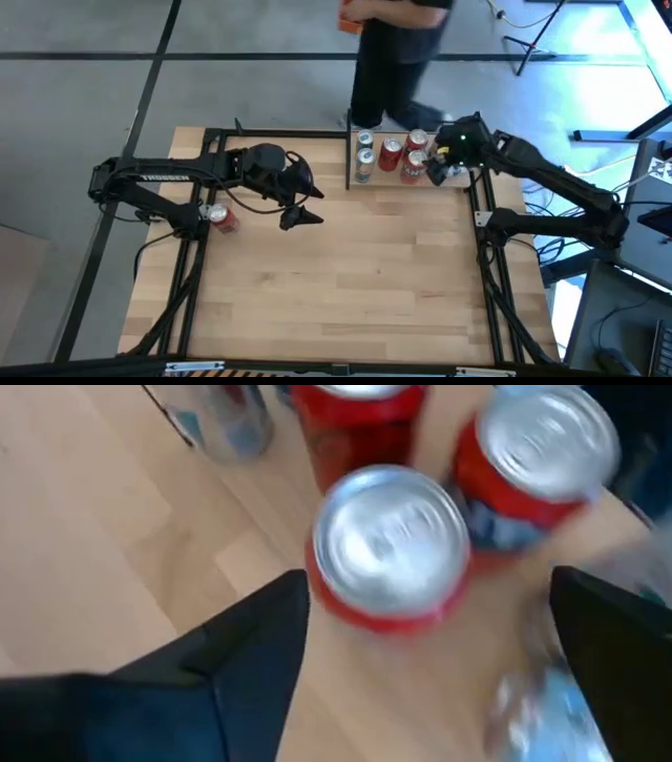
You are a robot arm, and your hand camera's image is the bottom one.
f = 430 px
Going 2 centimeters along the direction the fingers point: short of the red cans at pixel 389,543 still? Yes.
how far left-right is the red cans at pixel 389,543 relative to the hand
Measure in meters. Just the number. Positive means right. -0.011
